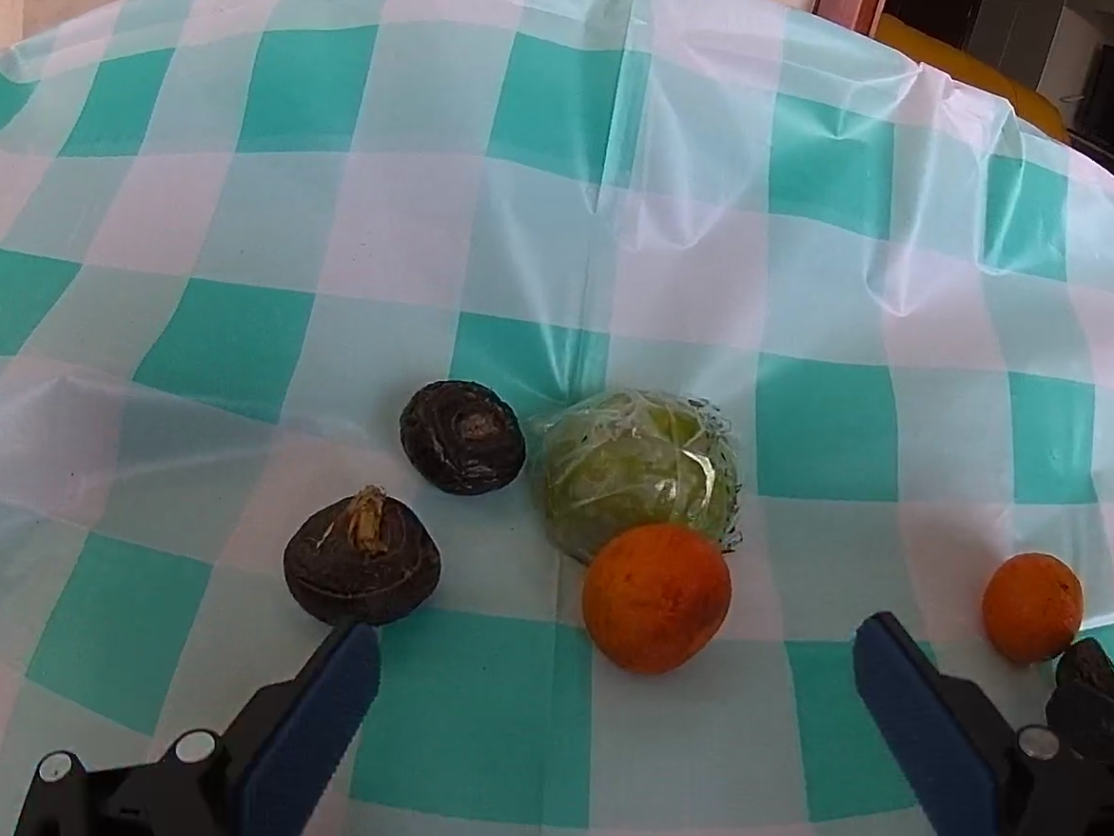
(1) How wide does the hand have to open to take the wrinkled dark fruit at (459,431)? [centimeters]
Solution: 4.0
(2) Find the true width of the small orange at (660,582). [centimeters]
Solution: 3.9
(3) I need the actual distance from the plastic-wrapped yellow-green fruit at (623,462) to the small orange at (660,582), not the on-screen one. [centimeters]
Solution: 4.0
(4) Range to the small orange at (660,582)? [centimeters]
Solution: 13.6
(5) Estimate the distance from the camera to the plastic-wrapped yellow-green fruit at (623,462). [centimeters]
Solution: 16.4
